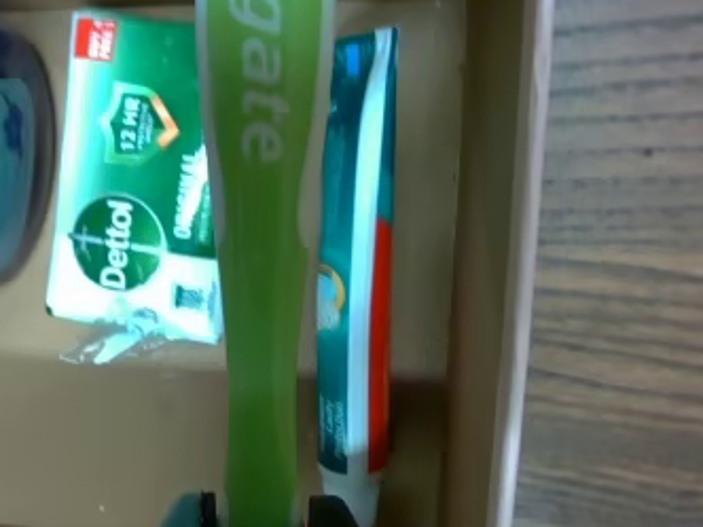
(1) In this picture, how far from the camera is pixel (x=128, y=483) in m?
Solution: It's 0.230 m away.
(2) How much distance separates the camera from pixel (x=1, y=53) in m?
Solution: 0.183 m, roughly.
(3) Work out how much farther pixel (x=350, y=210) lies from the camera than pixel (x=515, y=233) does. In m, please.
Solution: The gap is 0.071 m.
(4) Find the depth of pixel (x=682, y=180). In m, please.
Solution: I'd say 0.207 m.
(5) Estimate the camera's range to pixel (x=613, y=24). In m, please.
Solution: Looks like 0.201 m.
